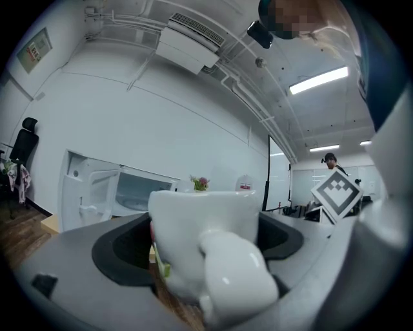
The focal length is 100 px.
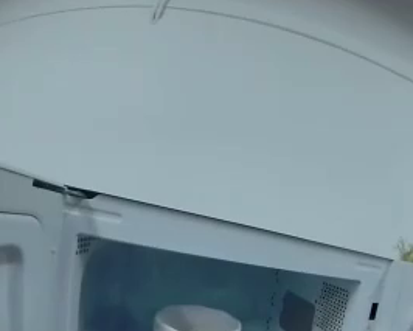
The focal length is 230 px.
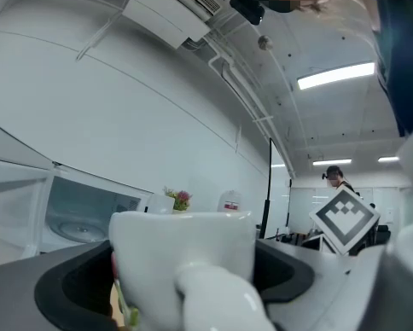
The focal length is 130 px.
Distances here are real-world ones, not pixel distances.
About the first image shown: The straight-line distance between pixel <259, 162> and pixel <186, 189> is 9 feet.
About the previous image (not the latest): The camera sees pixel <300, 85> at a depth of 4 feet.
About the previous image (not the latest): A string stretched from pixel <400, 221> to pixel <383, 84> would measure 3 feet.
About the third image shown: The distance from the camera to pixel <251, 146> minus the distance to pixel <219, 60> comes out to 4 feet.
